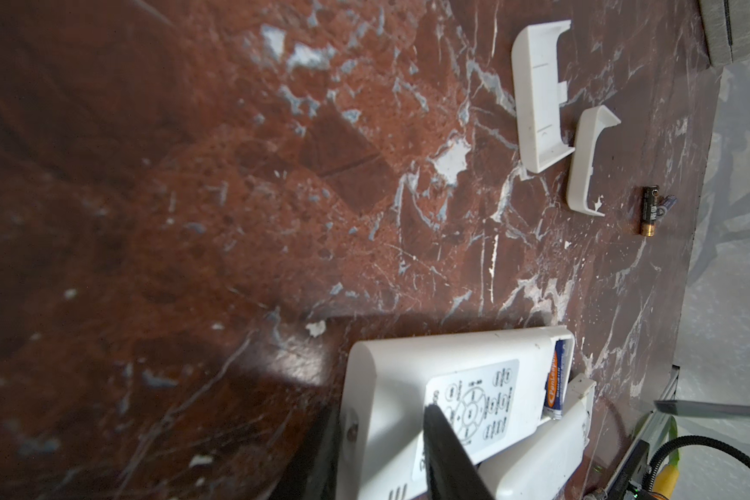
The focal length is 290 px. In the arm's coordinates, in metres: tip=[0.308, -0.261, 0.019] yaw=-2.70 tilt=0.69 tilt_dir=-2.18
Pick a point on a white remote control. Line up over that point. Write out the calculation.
White remote control: at (438, 388)
Spot straight below the gripper: (378, 424)
Gap right in the picture ~ 0.021 m
Gap up in the picture ~ 0.008 m
Picture right, in the arm's axes = (cos(yaw), sin(yaw)) = (cos(-2.70), sin(-2.70)) = (-0.904, -0.427)
Picture up, in the arm's axes = (-sin(yaw), cos(yaw)) = (0.427, -0.904)
Move = gap right * picture right + gap up * picture up = 0.021 * (-0.904, -0.427) + 0.008 * (0.427, -0.904) = (-0.016, -0.016) m
Target = tip + move = (0.308, -0.261) + (-0.016, -0.016) = (0.292, -0.277) m
Distance to move = sqrt((-0.016)**2 + (-0.016)**2) = 0.023 m
Lined up before the move (within 0.02 m)? 0.023 >= 0.02, so no
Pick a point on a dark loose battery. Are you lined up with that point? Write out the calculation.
Dark loose battery: at (649, 210)
Spot straight below the gripper: (378, 424)
Gap right in the picture ~ 0.305 m
Gap up in the picture ~ 0.066 m
Picture right, in the arm's axes = (cos(yaw), sin(yaw)) = (cos(-2.70), sin(-2.70)) = (-0.904, -0.427)
Picture up, in the arm's axes = (-sin(yaw), cos(yaw)) = (0.427, -0.904)
Move = gap right * picture right + gap up * picture up = 0.305 * (-0.904, -0.427) + 0.066 * (0.427, -0.904) = (-0.248, -0.190) m
Target = tip + move = (0.308, -0.261) + (-0.248, -0.190) = (0.060, -0.451) m
Distance to move = sqrt((-0.248)**2 + (-0.190)**2) = 0.312 m
Lined up (within 0.02 m)? 0.312 >= 0.02, so no
